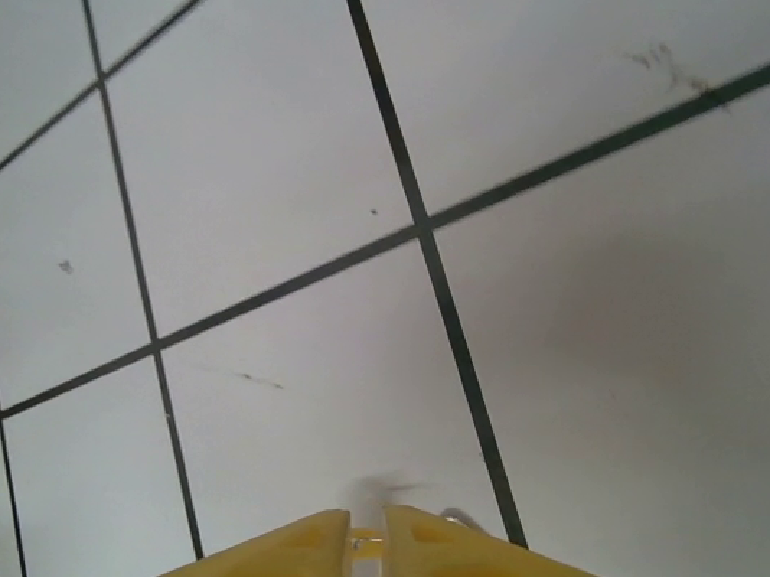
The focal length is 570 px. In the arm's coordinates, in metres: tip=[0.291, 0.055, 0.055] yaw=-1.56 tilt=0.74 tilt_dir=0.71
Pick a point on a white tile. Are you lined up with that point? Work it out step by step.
White tile: pixel (260, 168)
Spot straight below the gripper: (467, 486)
Gap right in the picture: about -0.058 m
Gap up in the picture: about 0.087 m
Picture right, in the arm's axes = (cos(yaw), sin(yaw)) = (cos(-1.56), sin(-1.56)) = (0.011, -1.000)
Picture up, in the arm's axes = (-sin(yaw), cos(yaw)) = (1.000, 0.011)
Move = gap right * picture right + gap up * picture up = -0.058 * (0.011, -1.000) + 0.087 * (1.000, 0.011) = (0.086, 0.059) m
New position = tip + move = (0.291, 0.055) + (0.086, 0.059) = (0.377, 0.114) m
Distance to move = sqrt(0.086^2 + 0.059^2) = 0.104 m
Lined up (within 0.02 m)? 0.104 >= 0.02, so no
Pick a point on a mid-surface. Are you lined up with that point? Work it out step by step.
Mid-surface: pixel (254, 244)
Spot straight below the gripper: (467, 486)
Gap right in the picture: about -0.061 m
Gap up in the picture: about 0.065 m
Picture right, in the arm's axes = (cos(yaw), sin(yaw)) = (cos(-1.56), sin(-1.56)) = (0.011, -1.000)
Picture up, in the arm's axes = (-sin(yaw), cos(yaw)) = (1.000, 0.011)
Move = gap right * picture right + gap up * picture up = -0.061 * (0.011, -1.000) + 0.065 * (1.000, 0.011) = (0.064, 0.062) m
New position = tip + move = (0.291, 0.055) + (0.064, 0.062) = (0.355, 0.117) m
Distance to move = sqrt(0.064^2 + 0.062^2) = 0.089 m
Lined up (within 0.02 m)? 0.089 >= 0.02, so no
